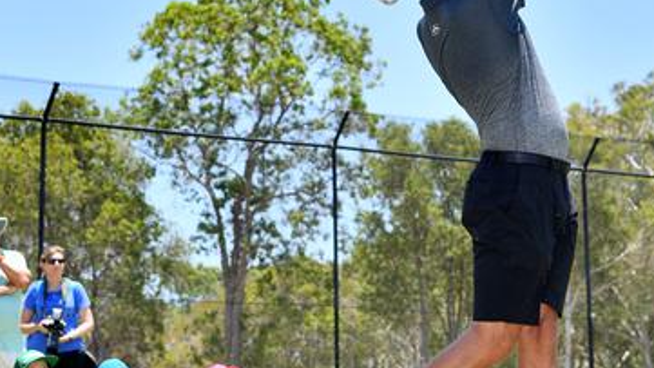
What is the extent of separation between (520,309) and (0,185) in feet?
63.8

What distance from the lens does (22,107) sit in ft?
55.9

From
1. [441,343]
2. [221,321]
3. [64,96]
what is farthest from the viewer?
[441,343]

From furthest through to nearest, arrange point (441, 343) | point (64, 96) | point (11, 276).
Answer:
point (441, 343)
point (64, 96)
point (11, 276)

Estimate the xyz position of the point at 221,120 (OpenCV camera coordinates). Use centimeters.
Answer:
(-223, -134, 3187)

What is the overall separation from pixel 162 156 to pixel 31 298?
11995 mm

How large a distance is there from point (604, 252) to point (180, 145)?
1821 cm

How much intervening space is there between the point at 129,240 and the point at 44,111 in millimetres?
10672

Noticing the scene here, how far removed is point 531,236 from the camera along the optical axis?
5024mm

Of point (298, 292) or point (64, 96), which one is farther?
point (298, 292)

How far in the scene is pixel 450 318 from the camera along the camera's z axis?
2815cm

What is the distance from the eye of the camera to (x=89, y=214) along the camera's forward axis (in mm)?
24664

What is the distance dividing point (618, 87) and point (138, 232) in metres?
28.3

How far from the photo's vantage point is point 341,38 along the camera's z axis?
3382 centimetres

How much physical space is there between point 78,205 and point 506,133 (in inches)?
825

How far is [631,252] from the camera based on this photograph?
38766 millimetres

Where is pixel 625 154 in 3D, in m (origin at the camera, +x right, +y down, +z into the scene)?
(6.84, -0.66, 34.46)

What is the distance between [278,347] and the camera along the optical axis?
81.2ft

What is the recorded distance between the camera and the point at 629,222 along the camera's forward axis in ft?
122

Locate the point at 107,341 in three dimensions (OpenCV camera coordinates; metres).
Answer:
(-3.69, 2.65, 25.21)

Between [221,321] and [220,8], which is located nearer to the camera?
[221,321]

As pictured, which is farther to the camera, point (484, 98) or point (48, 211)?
point (48, 211)

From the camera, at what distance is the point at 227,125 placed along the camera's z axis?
32196 millimetres
